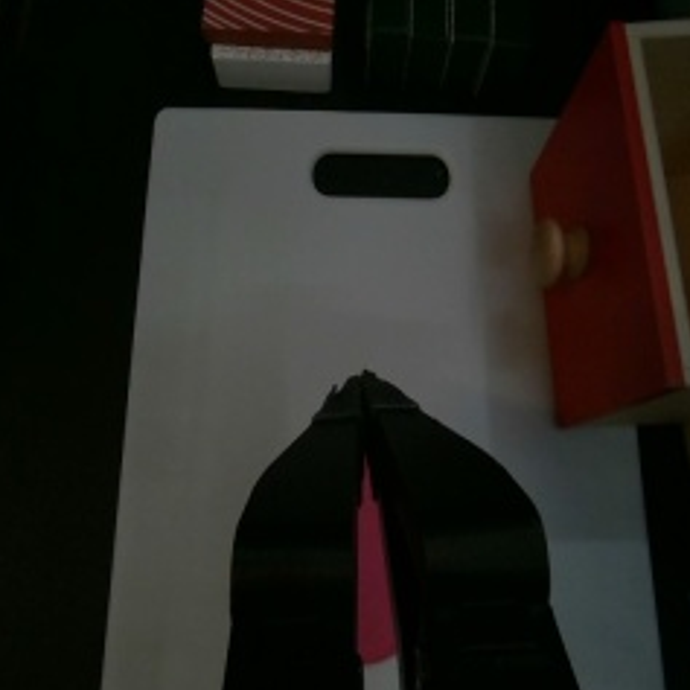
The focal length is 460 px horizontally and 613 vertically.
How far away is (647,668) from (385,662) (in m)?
0.137

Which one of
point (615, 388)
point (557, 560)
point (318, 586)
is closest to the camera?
point (318, 586)

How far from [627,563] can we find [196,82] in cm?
33.4

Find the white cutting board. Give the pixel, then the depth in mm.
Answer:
(260,298), 267 mm

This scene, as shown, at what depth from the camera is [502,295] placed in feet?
0.893

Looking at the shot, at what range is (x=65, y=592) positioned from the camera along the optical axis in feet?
0.775

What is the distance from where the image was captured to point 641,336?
6.96 inches

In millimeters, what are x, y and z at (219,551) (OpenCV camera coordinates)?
(-67, 83, 240)

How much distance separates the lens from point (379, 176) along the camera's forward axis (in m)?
0.284

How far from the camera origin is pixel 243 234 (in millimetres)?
274

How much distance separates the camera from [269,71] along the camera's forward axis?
282mm

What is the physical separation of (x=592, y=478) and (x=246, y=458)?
0.630 ft

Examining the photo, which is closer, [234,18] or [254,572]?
[254,572]

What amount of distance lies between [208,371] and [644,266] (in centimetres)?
21.3

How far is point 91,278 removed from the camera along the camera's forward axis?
0.268 meters

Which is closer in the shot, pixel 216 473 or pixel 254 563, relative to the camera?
pixel 254 563

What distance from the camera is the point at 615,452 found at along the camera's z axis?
25.6 centimetres

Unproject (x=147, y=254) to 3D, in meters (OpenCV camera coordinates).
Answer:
(-0.119, -0.040, 0.270)
